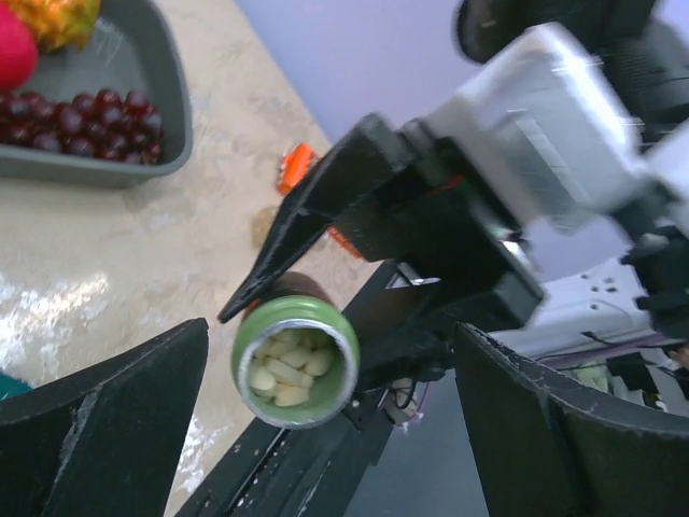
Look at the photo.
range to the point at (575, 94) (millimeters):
96
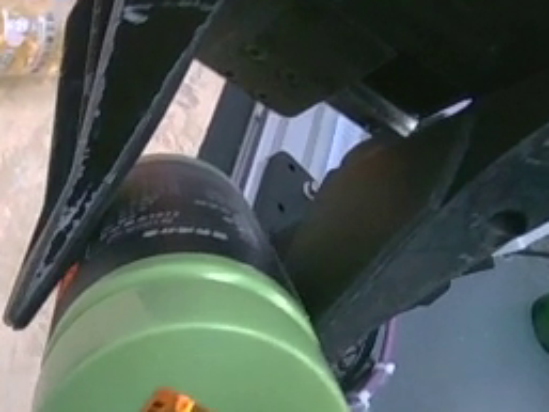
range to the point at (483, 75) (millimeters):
169
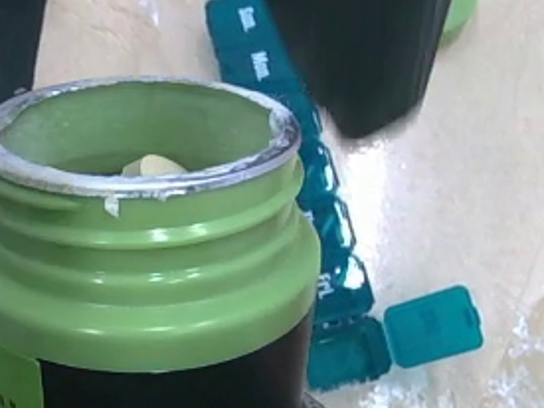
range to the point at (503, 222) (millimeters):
399
